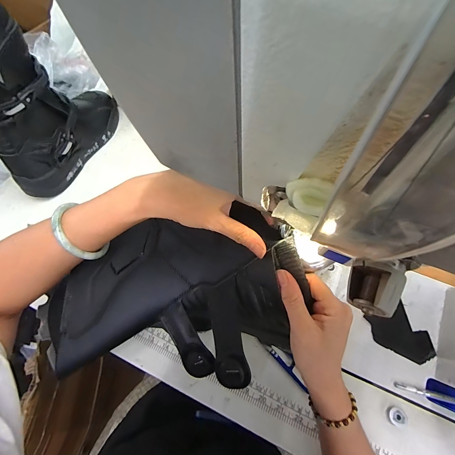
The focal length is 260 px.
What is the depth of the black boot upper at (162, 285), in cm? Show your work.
Edges: (49, 294), (311, 294)
Actual size ~ 27.9 cm
Size in pixels = 311 - 49 = 262 px
Distance from the camera = focal length * actual size / size in pixels = 260 * 27.9 / 262 = 27.7 cm
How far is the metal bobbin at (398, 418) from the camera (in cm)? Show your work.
Edges: (397, 407), (397, 427)
Actual size ~ 2.6 cm
Size in pixels = 427 - 407 = 20 px
Distance from the camera = focal length * actual size / size in pixels = 260 * 2.6 / 20 = 33.8 cm
